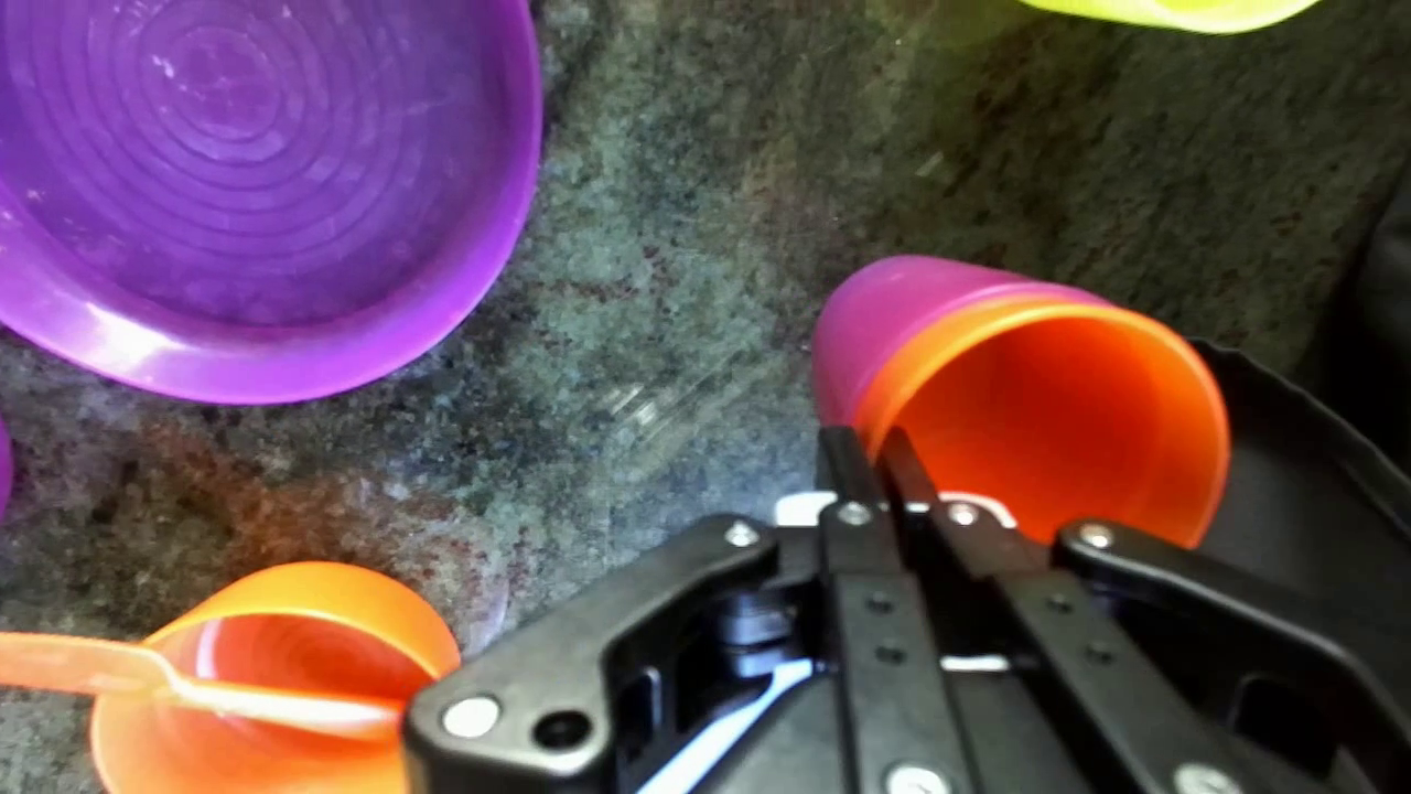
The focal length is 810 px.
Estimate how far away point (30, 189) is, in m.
0.24
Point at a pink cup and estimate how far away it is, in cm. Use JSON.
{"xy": [904, 290], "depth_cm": 19.5}
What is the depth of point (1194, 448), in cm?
16.8
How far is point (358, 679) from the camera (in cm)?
31.7
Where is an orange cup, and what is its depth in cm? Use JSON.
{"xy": [1051, 395], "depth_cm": 21.0}
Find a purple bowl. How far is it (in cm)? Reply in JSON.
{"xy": [271, 152], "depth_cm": 24.3}
